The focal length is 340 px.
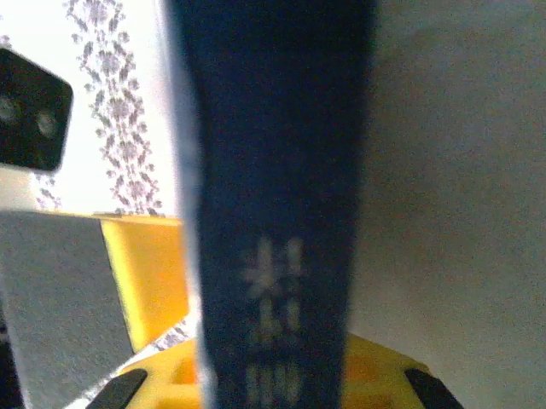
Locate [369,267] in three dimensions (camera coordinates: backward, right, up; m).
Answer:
(-0.099, 0.028, -0.018)

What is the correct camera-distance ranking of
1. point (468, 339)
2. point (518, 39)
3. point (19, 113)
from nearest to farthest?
point (518, 39) < point (468, 339) < point (19, 113)

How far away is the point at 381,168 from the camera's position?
0.085 meters

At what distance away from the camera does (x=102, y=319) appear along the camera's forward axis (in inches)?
3.32

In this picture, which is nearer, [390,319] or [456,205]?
[456,205]

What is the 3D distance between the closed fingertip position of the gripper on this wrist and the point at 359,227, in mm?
39

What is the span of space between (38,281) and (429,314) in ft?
0.319

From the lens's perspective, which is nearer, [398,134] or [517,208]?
[517,208]

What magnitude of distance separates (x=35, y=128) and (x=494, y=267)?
0.164 metres

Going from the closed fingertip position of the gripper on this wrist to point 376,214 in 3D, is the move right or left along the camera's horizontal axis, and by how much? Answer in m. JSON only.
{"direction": "right", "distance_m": 0.027}

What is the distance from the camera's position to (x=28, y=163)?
0.137m

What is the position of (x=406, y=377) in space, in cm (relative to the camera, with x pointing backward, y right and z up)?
(-6.1, 2.5, -3.1)

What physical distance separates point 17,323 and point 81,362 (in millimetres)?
19

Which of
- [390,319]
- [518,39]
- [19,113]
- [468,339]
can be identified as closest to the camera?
[518,39]

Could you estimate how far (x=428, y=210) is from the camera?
7.4 centimetres

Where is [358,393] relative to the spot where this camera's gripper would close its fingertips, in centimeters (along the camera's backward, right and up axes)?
(3.5, 1.4, 0.3)

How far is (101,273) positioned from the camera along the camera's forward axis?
0.276ft

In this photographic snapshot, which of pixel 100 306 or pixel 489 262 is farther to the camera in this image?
pixel 100 306

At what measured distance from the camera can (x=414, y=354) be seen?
0.288 ft

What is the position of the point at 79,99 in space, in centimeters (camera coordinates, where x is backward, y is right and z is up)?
(-44.1, -25.7, 14.5)

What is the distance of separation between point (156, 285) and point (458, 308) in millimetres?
72

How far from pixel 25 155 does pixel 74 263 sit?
0.262 ft

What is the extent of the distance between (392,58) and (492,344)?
6.3 centimetres

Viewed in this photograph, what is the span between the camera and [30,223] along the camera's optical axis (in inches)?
3.32

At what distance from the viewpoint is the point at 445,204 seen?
6.9 cm

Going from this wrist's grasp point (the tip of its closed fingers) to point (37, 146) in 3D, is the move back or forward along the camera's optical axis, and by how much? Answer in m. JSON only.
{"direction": "forward", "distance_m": 0.046}

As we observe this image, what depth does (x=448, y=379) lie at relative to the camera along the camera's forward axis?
7.8 cm
